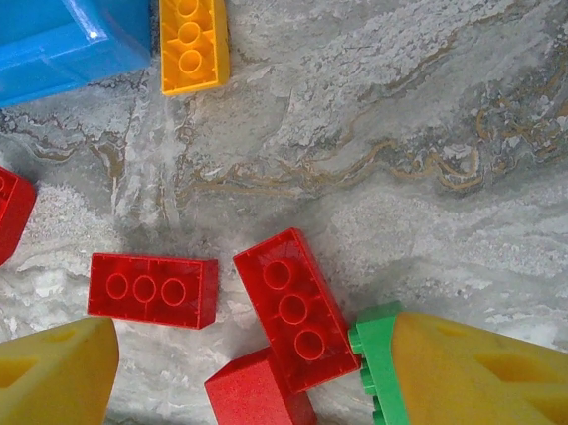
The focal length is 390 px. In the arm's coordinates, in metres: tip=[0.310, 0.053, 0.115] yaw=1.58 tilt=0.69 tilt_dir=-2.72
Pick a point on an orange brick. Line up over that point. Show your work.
Orange brick: pixel (194, 33)
Spot straight below the gripper: (312, 300)
Error right in the image ≈ -0.056 m
Error up in the image ≈ 0.138 m
Image right, in the arm's axes = (cos(yaw), sin(yaw)) = (cos(1.58), sin(1.58)) = (-0.009, 1.000)
Image up, in the arm's axes = (-sin(yaw), cos(yaw)) = (-1.000, -0.009)
Move = error right × image right + error up × image up = -0.056 × (-0.009, 1.000) + 0.138 × (-1.000, -0.009) = (-0.137, -0.057) m
New position = tip + move = (0.310, 0.053) + (-0.137, -0.057) = (0.173, -0.004) m
Distance to move = √((-0.137)² + (-0.057)²) = 0.148 m
Lined up already (within 0.02 m)? 0.148 ≥ 0.02, so no
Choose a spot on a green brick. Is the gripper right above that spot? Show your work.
Green brick: pixel (373, 364)
Spot straight below the gripper: (312, 300)
Error right in the image ≈ 0.024 m
Error up in the image ≈ -0.023 m
Image right, in the arm's axes = (cos(yaw), sin(yaw)) = (cos(1.58), sin(1.58)) = (-0.009, 1.000)
Image up, in the arm's axes = (-sin(yaw), cos(yaw)) = (-1.000, -0.009)
Move = error right × image right + error up × image up = 0.024 × (-0.009, 1.000) + (-0.023) × (-1.000, -0.009) = (0.023, 0.024) m
New position = tip + move = (0.310, 0.053) + (0.023, 0.024) = (0.333, 0.077) m
Distance to move = √(0.023² + 0.024²) = 0.033 m
Lined up (within 0.02 m)? 0.033 ≥ 0.02, so no
